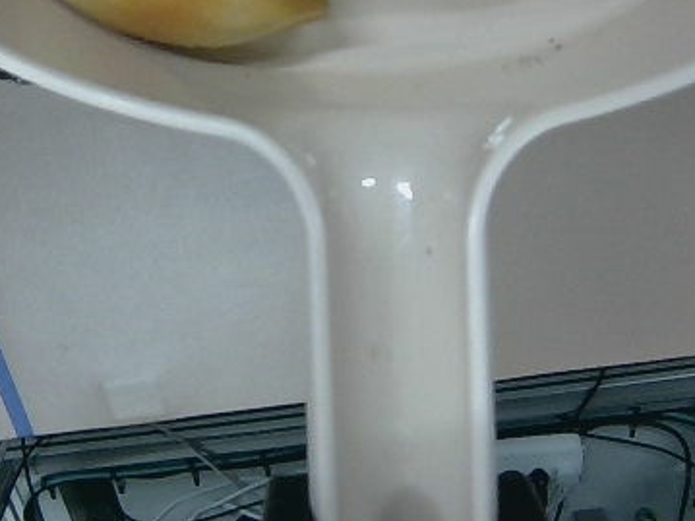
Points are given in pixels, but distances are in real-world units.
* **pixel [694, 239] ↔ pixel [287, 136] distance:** 0.359 m
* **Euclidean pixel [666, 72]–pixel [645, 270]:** 0.330 m
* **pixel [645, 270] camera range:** 0.463 m
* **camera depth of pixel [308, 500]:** 0.151 m
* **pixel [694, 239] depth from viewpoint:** 0.454 m
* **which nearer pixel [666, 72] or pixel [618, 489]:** pixel [666, 72]
